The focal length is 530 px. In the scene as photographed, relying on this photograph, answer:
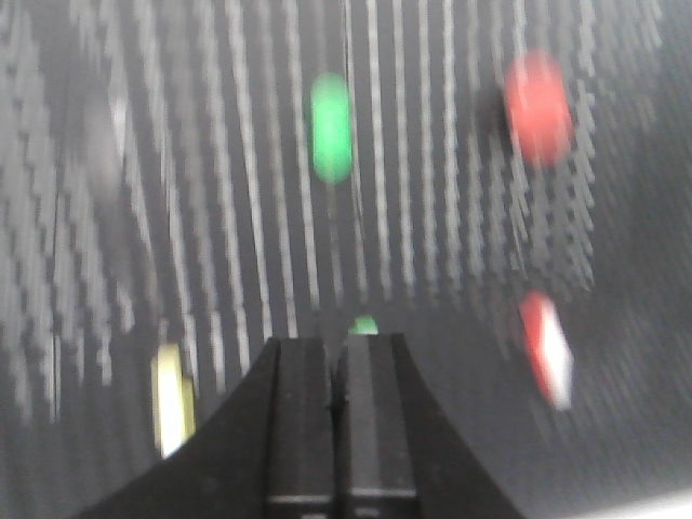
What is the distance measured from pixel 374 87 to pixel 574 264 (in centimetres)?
18.7

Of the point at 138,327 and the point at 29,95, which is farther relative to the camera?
the point at 138,327

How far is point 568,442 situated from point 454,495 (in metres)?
0.392

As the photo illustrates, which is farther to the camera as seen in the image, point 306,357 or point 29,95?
point 29,95

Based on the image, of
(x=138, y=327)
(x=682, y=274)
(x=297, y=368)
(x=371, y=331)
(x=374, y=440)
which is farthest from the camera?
(x=682, y=274)

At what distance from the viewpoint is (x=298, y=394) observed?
0.094 metres

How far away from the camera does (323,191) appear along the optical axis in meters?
0.329

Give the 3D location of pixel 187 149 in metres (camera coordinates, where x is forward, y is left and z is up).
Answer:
(0.309, 0.084, 0.050)

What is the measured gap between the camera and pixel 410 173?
0.337m

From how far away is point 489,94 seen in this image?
0.338 m

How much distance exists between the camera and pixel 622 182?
1.205 feet

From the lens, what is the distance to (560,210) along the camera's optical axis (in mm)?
362

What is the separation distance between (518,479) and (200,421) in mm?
240

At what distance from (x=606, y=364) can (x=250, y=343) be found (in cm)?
26.2

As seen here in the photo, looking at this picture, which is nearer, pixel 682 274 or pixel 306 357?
pixel 306 357

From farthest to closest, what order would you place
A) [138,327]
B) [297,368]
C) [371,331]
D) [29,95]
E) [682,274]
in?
[682,274]
[371,331]
[138,327]
[29,95]
[297,368]

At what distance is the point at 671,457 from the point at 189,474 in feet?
1.588

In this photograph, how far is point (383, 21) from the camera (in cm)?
31.7

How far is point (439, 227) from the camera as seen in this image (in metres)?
0.348

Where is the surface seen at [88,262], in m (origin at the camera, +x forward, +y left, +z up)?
(0.311, 0.142, -0.015)

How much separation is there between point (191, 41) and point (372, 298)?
0.620 ft

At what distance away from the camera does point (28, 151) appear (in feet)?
0.966

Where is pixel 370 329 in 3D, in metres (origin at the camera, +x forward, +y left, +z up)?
(0.351, -0.025, -0.061)
